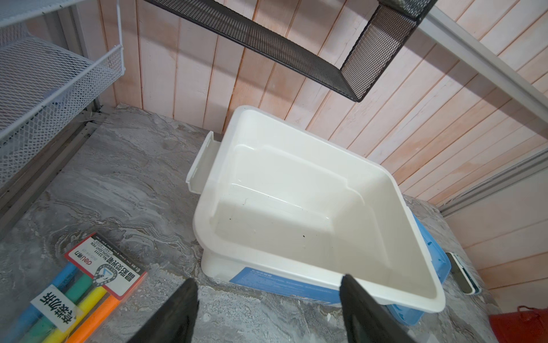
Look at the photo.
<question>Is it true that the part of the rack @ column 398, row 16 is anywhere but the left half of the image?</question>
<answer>yes</answer>
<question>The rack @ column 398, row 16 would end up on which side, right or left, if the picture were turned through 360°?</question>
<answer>right</answer>
